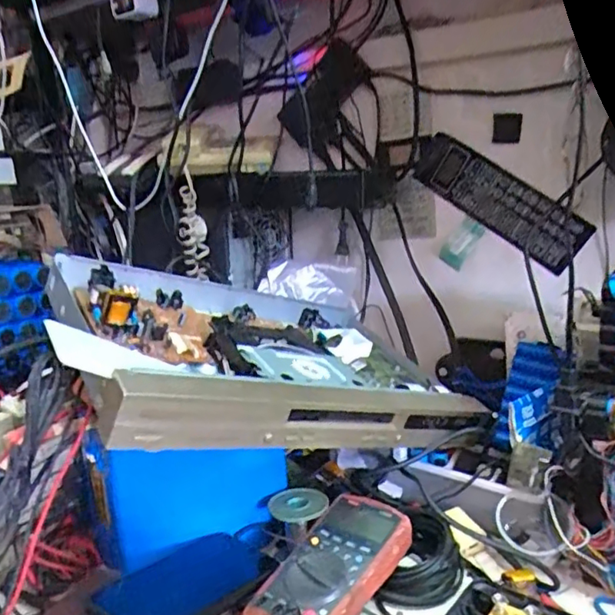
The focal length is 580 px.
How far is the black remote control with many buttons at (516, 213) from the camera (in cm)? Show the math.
Edges: (419, 150), (579, 252)
Actual size ≈ 24.1 cm
Size in the image = √((579 - 419)² + (252 - 150)²) = 190 px
Depth = focal length · actual size / size in the image = 580 · 24.1 / 190 = 73.6 cm
